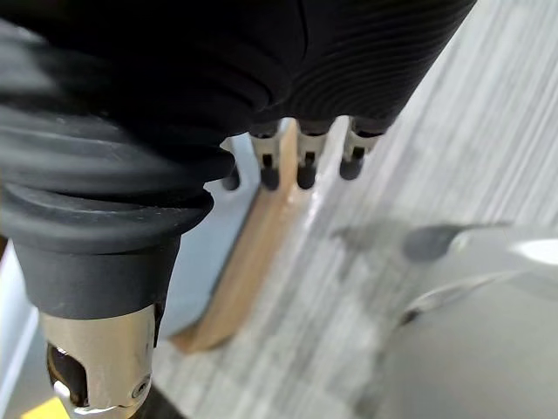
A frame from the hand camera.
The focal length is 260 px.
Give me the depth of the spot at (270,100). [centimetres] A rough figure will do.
7 centimeters

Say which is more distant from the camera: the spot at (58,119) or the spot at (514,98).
the spot at (514,98)

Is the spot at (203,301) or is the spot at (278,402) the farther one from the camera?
the spot at (278,402)

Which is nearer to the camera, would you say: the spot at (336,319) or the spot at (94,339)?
the spot at (94,339)

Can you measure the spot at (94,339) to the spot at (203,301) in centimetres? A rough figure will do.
45 centimeters

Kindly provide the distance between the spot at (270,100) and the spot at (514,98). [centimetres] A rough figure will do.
61 centimeters

